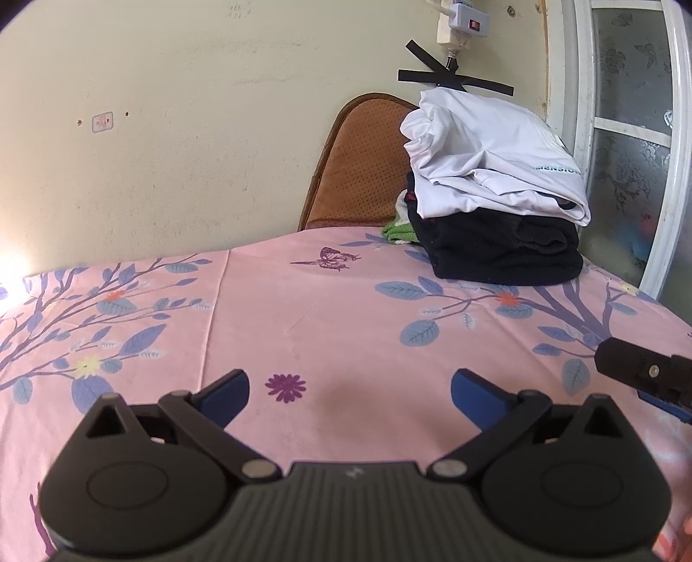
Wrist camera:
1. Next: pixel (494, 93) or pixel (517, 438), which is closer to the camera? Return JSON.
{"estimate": "pixel (517, 438)"}
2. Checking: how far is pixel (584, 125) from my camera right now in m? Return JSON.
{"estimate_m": 0.433}
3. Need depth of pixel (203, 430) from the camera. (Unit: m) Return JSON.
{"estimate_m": 0.071}
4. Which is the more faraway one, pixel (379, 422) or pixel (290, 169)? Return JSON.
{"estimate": "pixel (290, 169)"}
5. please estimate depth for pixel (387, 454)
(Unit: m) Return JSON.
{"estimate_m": 0.155}
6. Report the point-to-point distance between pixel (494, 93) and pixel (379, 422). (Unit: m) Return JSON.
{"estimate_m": 0.539}
